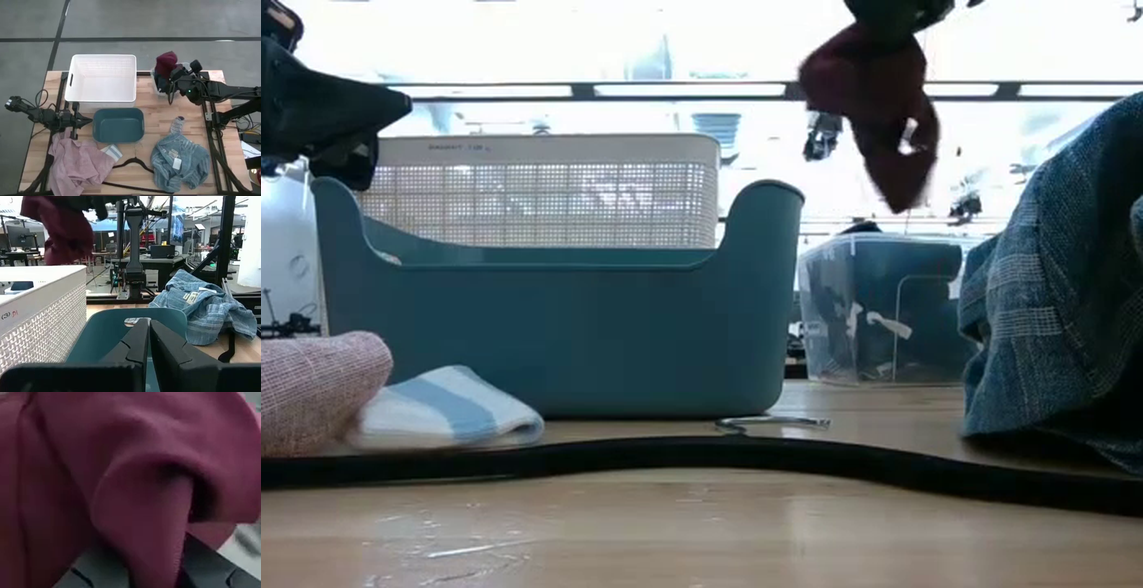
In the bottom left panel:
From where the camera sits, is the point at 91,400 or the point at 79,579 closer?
the point at 79,579

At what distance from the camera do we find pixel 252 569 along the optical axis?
2.52 meters

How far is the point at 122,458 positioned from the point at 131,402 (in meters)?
0.02

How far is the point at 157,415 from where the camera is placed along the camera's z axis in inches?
3.90

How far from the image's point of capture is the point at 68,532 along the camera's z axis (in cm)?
10.6

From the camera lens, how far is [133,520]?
0.09 meters

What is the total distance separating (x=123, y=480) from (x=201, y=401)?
0.03 metres

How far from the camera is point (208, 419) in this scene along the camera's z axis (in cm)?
10.0

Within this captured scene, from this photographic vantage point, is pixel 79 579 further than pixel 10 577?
No

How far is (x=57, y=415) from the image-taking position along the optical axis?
107 millimetres

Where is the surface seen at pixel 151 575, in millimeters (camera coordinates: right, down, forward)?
(4, 17, 83)

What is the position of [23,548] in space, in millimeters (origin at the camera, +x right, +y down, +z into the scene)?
(-28, 15, 108)

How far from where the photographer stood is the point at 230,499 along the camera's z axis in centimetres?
9.7

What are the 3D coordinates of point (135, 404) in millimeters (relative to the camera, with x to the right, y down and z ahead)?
(1, -21, 101)

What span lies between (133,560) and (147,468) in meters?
0.02

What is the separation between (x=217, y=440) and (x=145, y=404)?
19mm

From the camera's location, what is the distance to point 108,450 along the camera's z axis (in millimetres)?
98

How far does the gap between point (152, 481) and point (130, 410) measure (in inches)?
0.78

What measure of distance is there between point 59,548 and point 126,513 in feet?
0.09

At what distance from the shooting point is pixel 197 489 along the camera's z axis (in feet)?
0.32

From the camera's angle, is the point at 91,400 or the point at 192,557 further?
the point at 91,400
